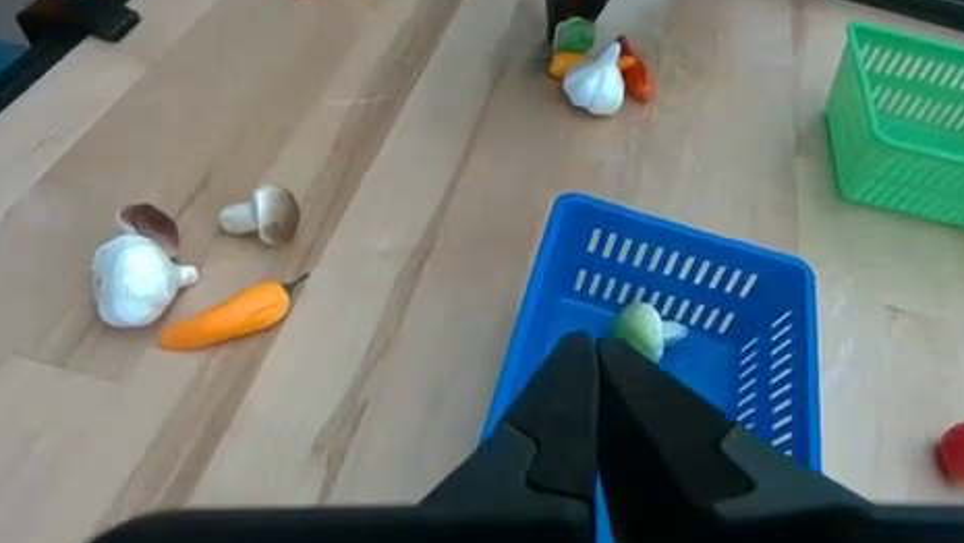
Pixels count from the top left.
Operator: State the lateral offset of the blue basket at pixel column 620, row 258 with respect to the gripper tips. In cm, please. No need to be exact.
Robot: Looks like 3 cm to the right.
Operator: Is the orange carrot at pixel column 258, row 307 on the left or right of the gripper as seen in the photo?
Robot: For the orange carrot at pixel column 258, row 307, it's left.
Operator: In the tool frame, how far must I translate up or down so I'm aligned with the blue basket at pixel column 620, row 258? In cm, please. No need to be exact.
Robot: For the arm to point straight at the blue basket at pixel column 620, row 258, its up/down shift in the tool frame is 5 cm down.
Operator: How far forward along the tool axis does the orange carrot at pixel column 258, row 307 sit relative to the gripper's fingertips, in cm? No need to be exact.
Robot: That'd be 16 cm.
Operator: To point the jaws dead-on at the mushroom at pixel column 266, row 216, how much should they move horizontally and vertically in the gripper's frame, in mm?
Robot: To center the mushroom at pixel column 266, row 216 on the tool axis, the gripper moves 128 mm to the left and 35 mm down.
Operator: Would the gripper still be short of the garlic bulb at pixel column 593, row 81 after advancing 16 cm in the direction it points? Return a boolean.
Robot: True
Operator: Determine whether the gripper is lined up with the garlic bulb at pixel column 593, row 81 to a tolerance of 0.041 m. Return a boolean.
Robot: True
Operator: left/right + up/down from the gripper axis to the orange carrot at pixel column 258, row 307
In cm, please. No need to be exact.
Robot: Shift 12 cm to the left and 7 cm down.
